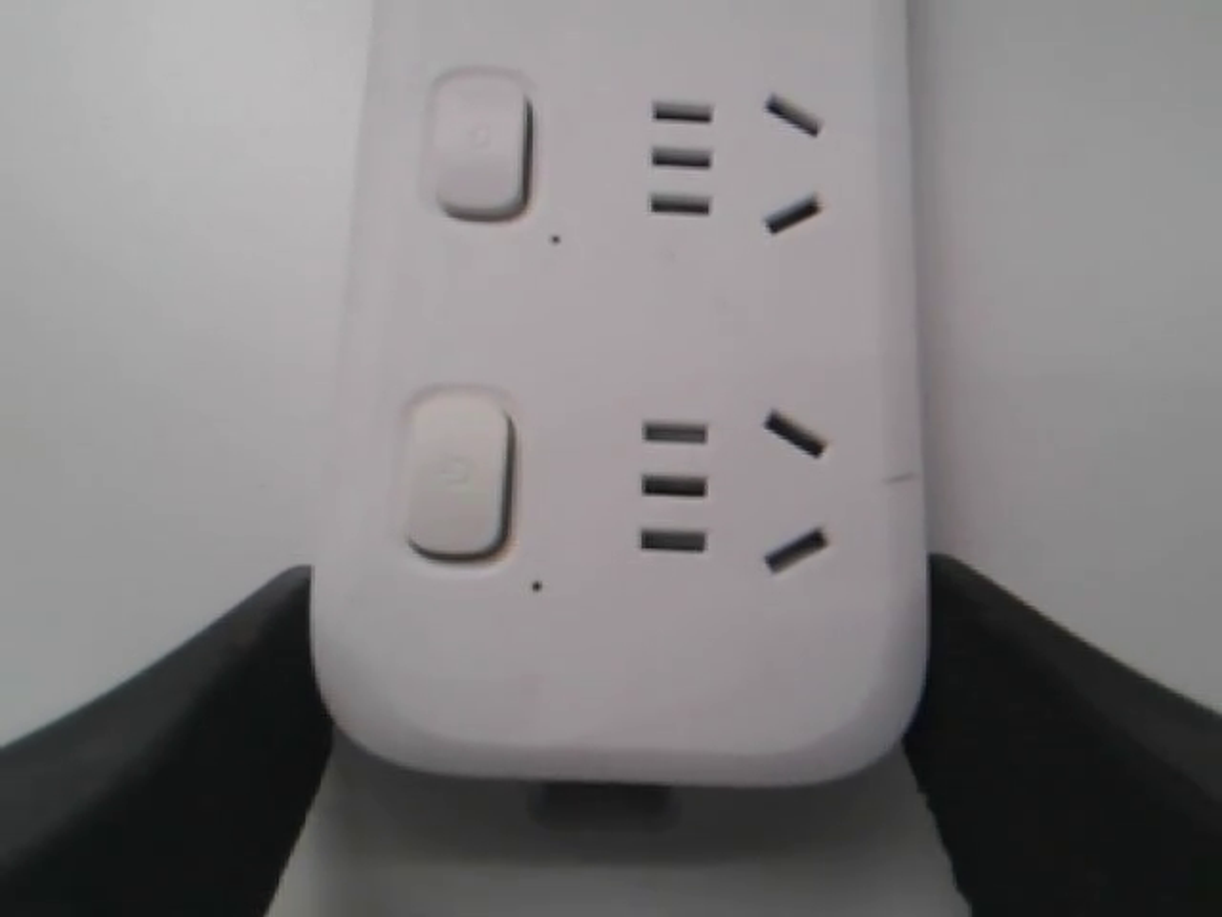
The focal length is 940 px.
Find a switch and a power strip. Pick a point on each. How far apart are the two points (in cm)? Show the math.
Switch: at (482, 109), depth: about 11.6 cm
Power strip: at (625, 543), depth: about 10.2 cm
Gap across the image: about 5.4 cm
Depth gap = 11.6 - 10.2 = 1.4 cm
Total distance = sqrt(gap across the image^2 + depth gap^2) = sqrt(5.4^2 + 1.4^2) = 5.6 cm
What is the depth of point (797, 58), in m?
0.121
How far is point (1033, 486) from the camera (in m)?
0.142
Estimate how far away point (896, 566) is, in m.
0.104
